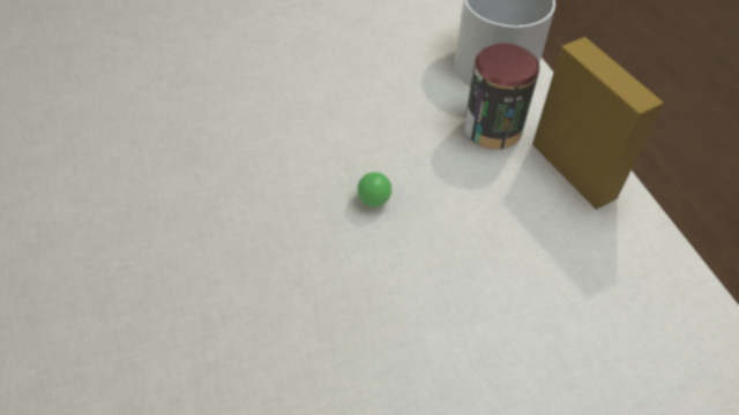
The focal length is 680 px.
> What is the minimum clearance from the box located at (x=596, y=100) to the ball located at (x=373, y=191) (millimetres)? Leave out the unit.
195
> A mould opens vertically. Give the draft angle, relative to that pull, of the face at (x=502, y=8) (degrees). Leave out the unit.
0
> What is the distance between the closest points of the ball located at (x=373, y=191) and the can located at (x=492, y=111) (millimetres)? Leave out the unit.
132
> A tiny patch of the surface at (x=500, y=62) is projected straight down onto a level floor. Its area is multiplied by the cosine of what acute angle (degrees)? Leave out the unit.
0
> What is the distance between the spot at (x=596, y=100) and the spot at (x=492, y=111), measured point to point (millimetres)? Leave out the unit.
122
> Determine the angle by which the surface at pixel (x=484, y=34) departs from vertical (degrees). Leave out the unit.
0
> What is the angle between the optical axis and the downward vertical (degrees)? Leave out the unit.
38
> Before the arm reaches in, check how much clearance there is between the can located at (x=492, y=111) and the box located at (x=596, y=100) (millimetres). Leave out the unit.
15
